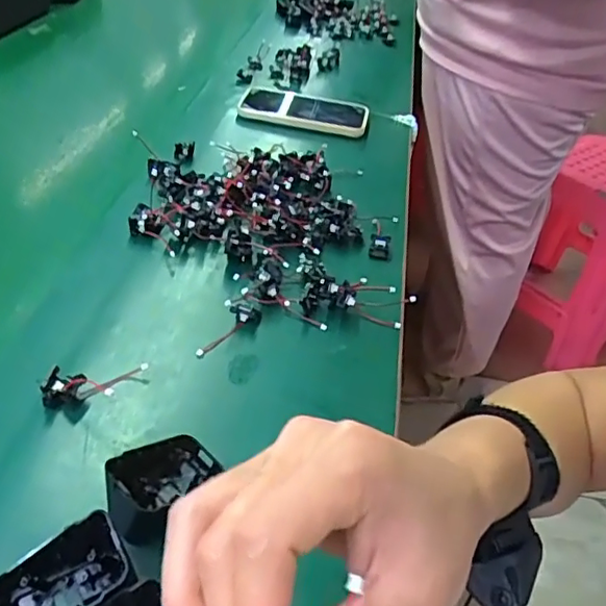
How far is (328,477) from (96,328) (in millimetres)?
350

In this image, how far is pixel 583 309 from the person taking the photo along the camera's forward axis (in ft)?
4.70

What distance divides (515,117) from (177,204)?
662mm

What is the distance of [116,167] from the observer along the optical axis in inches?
25.94

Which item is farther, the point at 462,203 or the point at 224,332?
the point at 462,203

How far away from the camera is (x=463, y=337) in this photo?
4.107ft

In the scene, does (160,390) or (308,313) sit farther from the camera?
(308,313)

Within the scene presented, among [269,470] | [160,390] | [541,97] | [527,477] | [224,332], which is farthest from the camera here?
[541,97]

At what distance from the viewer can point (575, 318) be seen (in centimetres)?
144.2

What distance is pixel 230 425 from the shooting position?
0.42 metres

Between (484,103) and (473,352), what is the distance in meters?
0.53

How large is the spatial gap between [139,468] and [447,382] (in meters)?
1.07

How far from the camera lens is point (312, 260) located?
554mm

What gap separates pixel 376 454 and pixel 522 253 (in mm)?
1003

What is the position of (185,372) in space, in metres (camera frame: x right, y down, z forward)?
(-0.089, 0.053, 0.455)

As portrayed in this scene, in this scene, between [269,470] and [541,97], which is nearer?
[269,470]

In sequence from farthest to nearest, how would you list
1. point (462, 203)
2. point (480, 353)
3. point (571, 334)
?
point (571, 334) → point (480, 353) → point (462, 203)

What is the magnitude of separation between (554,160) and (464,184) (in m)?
0.15

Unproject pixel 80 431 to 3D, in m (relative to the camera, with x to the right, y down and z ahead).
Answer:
(-0.152, 0.088, 0.409)

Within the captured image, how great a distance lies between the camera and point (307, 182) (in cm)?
66.5

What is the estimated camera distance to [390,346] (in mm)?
503

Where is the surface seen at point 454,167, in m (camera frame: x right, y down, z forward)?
(0.272, -0.244, 1.072)

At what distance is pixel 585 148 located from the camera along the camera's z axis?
1.44m
